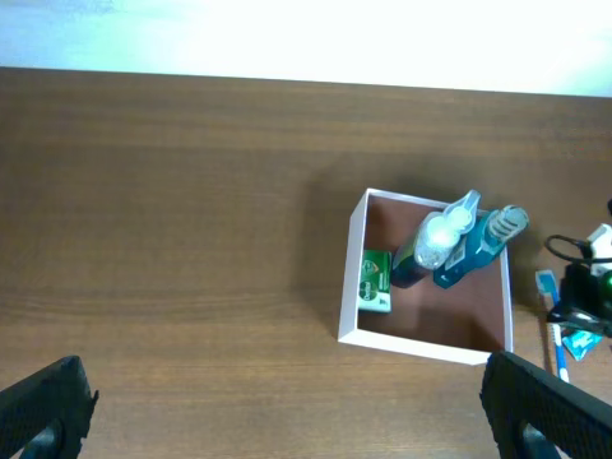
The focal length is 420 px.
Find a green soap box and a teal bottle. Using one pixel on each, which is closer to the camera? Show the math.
Green soap box: at (376, 260), depth: about 57.8 cm
Teal bottle: at (501, 223), depth: about 46.4 cm
Depths: 46.4 < 57.8
Answer: teal bottle
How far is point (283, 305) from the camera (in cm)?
57.0
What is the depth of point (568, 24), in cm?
64.0
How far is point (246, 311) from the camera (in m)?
0.561
